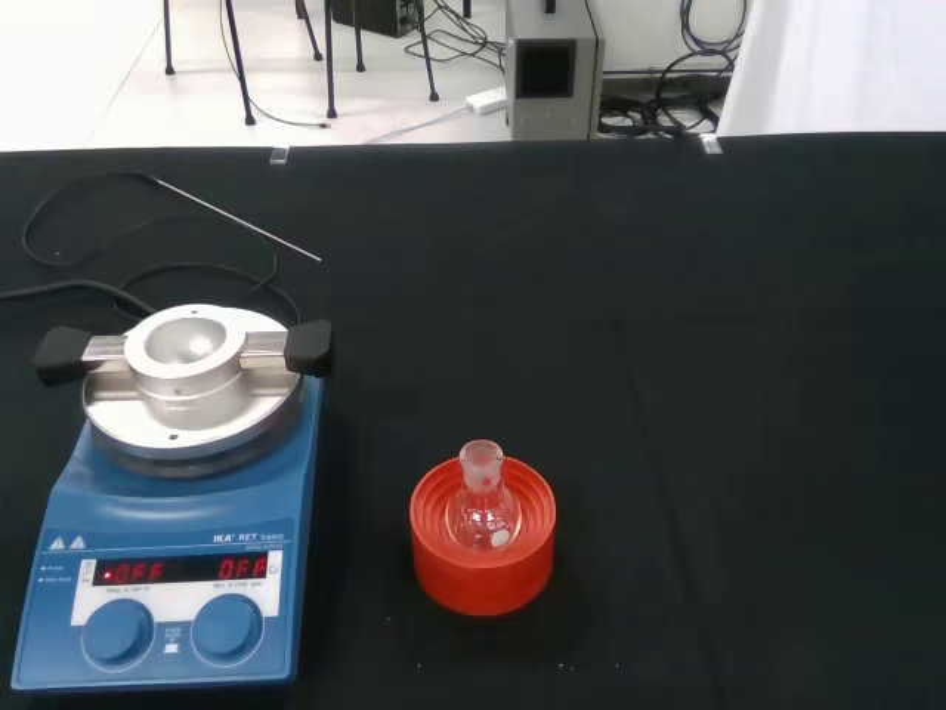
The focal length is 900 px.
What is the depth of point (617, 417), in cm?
70.7
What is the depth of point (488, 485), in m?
0.553
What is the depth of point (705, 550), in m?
0.610
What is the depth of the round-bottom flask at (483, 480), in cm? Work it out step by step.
Physical size ≈ 7.1 cm
Endpoints: (483, 440), (483, 550)
Apparent size = 550 - 440 = 110 px
Distance = focal length × physical size / apparent size = 900 × 7.1 / 110 = 58.1 cm
